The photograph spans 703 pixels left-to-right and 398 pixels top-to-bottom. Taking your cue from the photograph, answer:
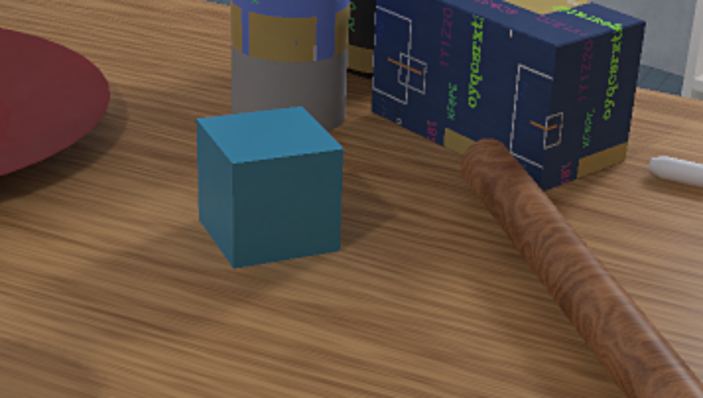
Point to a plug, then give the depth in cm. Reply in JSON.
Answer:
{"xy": [690, 174], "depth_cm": 65.7}

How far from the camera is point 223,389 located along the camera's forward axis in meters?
0.490

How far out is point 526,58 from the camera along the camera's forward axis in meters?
0.632

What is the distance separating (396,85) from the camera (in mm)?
709

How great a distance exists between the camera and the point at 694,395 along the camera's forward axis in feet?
1.478

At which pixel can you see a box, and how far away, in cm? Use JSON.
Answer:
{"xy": [507, 67], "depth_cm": 64.3}

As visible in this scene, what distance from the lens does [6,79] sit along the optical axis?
730 mm

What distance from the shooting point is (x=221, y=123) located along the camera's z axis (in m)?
0.586

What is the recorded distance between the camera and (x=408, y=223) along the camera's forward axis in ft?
2.016
